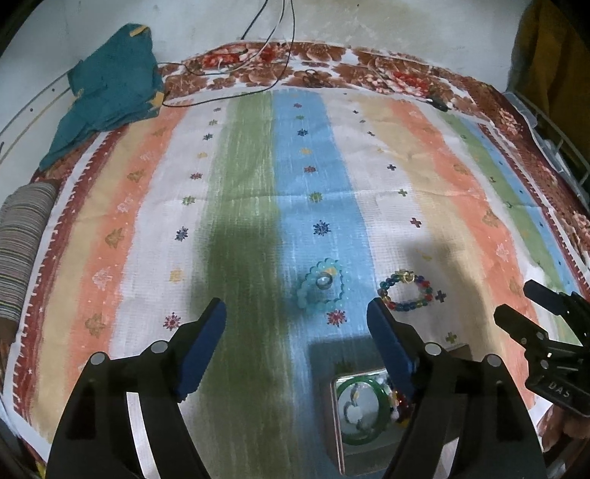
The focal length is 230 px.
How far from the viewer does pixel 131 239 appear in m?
0.28

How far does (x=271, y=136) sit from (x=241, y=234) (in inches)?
8.96

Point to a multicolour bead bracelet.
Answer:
(405,293)

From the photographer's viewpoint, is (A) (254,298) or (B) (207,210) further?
(B) (207,210)

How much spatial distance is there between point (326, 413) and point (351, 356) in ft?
0.22

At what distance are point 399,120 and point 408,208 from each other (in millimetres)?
317

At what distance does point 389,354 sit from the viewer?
83 mm

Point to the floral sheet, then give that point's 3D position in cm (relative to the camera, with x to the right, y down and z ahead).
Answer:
(368, 68), at (25.7, -60.6, 63.4)

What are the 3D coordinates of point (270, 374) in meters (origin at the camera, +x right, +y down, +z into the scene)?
(-0.025, 0.135, 0.205)

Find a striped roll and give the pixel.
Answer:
(18, 249)

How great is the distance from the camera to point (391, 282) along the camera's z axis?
0.880 ft

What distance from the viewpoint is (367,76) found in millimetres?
620

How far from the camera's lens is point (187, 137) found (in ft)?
1.37

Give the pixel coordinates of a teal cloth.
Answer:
(109,89)

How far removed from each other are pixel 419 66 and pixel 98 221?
3.832 ft

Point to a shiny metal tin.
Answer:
[362, 418]

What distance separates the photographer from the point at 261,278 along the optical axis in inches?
10.48

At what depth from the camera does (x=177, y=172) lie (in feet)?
1.18

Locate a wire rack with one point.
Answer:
(562,144)

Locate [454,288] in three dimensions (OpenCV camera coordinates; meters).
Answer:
(0.217, 0.067, 0.261)

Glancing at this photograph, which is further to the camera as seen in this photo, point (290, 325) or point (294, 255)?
point (294, 255)

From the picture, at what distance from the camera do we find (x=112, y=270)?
0.26m
